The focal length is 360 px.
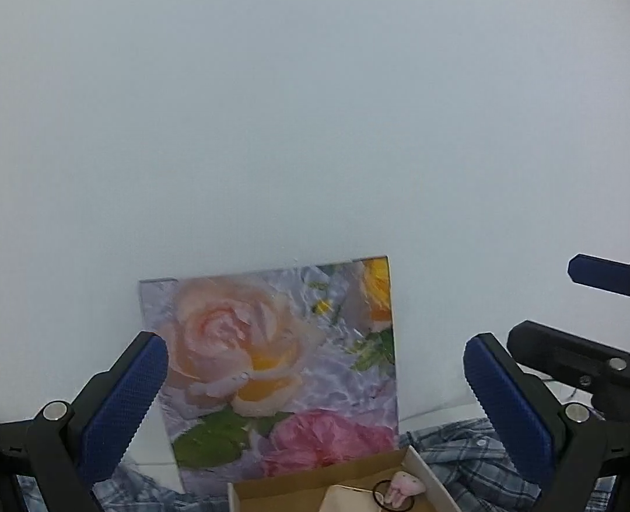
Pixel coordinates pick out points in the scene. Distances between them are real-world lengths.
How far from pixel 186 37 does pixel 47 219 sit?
0.271 meters

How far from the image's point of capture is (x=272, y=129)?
392mm

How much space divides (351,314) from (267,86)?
28.6 centimetres

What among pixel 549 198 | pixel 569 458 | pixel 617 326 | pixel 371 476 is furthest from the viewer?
pixel 617 326

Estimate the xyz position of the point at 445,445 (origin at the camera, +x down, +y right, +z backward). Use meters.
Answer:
(0.270, 0.183, -0.435)

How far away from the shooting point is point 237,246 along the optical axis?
409 millimetres

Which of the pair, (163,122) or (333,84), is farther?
(333,84)

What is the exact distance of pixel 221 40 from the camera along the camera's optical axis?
352 millimetres

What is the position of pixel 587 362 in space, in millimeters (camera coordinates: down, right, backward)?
(41, 97, -98)

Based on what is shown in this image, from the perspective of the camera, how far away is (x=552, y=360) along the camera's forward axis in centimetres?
10.9

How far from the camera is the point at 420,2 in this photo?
1.316ft

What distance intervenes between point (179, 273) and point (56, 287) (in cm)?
16.5

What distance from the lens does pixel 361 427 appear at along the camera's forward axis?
428 millimetres

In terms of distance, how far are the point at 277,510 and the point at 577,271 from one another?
41.3cm

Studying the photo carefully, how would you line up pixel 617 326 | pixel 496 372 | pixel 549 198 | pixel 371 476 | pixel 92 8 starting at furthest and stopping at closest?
pixel 617 326 > pixel 549 198 > pixel 371 476 > pixel 92 8 > pixel 496 372

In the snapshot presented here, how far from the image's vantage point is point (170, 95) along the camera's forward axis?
35.2 cm

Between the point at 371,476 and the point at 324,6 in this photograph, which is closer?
the point at 324,6

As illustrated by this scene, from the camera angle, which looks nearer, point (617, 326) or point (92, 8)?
point (92, 8)

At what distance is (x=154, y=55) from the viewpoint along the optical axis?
1.100 ft

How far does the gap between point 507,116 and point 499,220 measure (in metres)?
0.167

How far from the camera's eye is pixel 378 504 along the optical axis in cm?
35.7

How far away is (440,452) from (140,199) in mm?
496

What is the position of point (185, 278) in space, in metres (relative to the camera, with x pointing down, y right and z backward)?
(0.027, -0.149, -0.398)
